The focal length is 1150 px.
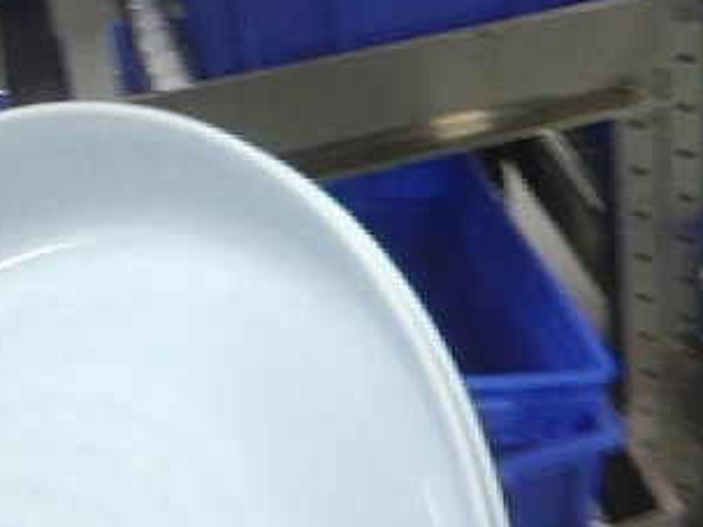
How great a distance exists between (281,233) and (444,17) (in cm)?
66.9

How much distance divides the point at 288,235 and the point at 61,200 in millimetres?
50

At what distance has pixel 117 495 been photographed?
0.191 metres

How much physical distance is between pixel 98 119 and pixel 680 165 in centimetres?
86.0

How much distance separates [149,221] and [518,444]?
0.834m

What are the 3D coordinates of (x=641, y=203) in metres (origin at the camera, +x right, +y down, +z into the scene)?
(0.261, -0.055, 1.021)

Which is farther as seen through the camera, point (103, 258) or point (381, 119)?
point (381, 119)

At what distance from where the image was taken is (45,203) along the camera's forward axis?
0.697ft

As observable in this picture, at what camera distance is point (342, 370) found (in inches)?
6.97

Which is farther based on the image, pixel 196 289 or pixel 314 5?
pixel 314 5

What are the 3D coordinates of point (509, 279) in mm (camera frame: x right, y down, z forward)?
(154, 16, 1121)

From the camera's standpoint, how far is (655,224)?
1045mm

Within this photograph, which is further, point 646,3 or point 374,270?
point 646,3

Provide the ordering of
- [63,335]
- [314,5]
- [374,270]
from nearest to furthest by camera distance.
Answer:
[374,270]
[63,335]
[314,5]

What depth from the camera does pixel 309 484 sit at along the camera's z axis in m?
0.177

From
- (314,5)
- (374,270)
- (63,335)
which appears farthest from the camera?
(314,5)

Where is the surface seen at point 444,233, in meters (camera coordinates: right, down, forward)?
(0.101, -0.033, 1.259)

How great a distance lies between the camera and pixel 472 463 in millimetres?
133

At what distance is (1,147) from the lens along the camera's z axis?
0.687ft

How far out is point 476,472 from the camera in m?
0.132

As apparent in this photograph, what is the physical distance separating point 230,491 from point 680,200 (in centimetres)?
89.4

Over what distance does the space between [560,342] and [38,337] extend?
869 millimetres

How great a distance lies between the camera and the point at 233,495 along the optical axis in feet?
0.604
